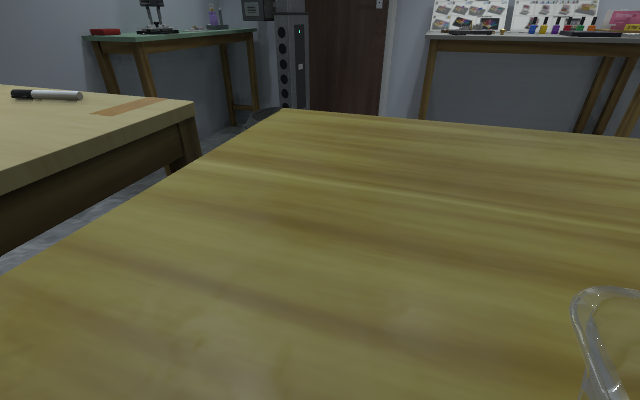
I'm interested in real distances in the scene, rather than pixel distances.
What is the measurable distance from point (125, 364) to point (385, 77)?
253.3cm

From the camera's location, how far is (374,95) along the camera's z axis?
250.0cm

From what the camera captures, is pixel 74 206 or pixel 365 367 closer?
pixel 365 367

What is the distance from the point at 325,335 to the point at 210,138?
106.44 inches

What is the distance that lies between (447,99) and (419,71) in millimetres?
295

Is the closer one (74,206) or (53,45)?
(74,206)

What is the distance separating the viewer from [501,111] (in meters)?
2.276

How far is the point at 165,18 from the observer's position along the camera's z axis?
2.060m

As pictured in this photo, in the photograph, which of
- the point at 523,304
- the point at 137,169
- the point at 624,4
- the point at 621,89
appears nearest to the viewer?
the point at 523,304

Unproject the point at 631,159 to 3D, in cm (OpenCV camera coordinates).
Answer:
(35.1, -4.6, 35.6)

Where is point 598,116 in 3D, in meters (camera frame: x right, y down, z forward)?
(1.865, -0.559, 2.113)

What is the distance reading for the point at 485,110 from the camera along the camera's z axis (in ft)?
7.563

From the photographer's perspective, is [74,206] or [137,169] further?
[137,169]

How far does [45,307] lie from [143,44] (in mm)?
1778

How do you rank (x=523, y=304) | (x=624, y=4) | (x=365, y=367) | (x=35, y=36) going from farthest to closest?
(x=624, y=4) → (x=35, y=36) → (x=523, y=304) → (x=365, y=367)

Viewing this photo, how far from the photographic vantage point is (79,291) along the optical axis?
0.185 metres

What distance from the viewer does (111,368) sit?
0.476 feet

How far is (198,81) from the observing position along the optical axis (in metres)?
2.449

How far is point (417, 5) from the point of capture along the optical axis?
2128 mm

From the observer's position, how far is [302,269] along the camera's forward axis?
20.2cm

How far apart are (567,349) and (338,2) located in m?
2.586

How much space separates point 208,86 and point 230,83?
0.232m

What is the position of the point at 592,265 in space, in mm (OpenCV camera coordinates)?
(177, 43, 205)
